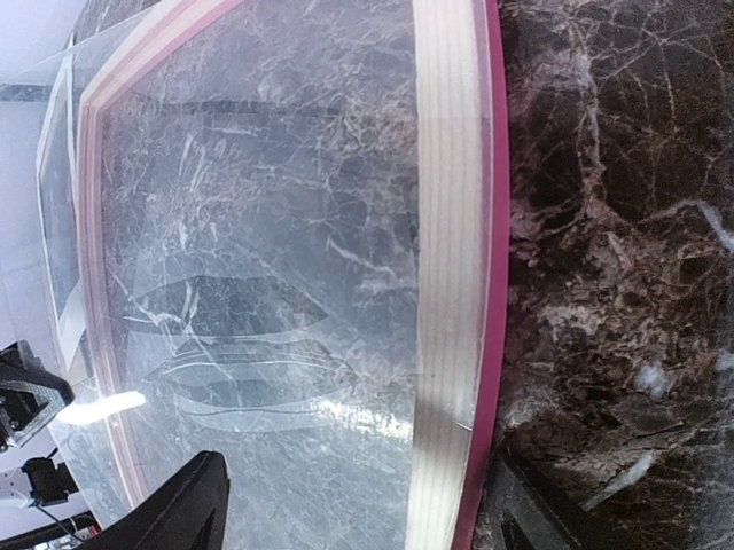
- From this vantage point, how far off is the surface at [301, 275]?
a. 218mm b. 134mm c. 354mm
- b. 134mm
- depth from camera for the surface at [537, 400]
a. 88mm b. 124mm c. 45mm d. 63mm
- a. 88mm
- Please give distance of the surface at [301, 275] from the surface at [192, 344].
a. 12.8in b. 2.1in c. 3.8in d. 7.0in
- c. 3.8in
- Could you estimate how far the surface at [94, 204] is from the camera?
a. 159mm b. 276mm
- b. 276mm
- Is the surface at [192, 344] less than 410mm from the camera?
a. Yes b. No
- a. Yes
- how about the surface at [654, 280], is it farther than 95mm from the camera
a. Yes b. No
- b. No
